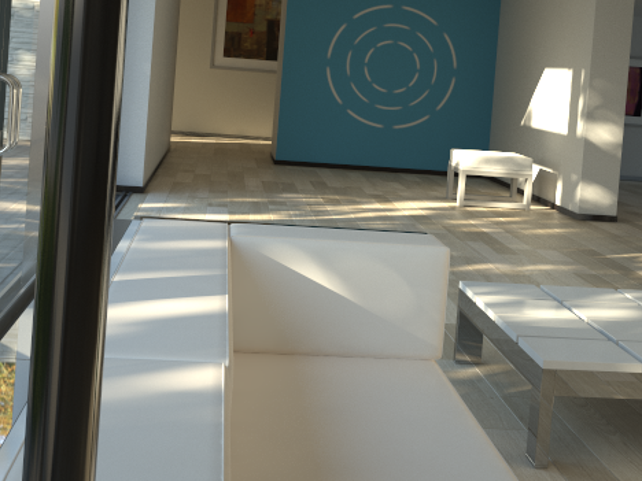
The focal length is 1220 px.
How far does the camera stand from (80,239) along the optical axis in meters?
0.43

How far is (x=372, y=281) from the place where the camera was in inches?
117

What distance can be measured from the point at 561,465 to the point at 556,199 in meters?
7.04

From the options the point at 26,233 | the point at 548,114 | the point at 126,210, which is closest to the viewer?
the point at 26,233

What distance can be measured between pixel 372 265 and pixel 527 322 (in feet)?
3.55

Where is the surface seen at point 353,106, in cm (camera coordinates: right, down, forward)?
(34, -142, 1282)

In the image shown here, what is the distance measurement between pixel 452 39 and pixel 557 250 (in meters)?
5.42

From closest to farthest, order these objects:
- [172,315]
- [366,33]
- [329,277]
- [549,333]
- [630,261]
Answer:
[172,315] < [329,277] < [549,333] < [630,261] < [366,33]

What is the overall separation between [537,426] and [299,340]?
0.84m

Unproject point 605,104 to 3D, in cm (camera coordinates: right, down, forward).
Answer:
(227, -108, 954)

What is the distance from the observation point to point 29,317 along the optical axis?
1.96 m

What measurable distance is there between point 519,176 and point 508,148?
2088 mm

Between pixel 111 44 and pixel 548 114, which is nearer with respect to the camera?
pixel 111 44

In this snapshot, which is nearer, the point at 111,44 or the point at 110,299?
the point at 111,44

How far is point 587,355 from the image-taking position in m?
3.47

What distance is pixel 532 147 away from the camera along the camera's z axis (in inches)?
439

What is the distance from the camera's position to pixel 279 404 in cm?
254

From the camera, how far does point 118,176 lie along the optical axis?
30.6ft

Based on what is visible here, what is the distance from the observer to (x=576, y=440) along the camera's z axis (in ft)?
12.2

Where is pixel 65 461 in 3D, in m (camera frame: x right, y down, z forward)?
(-0.09, 0.08, 0.44)

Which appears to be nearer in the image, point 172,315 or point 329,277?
point 172,315

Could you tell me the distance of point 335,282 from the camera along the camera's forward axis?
296 centimetres

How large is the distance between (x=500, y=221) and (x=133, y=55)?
120 inches
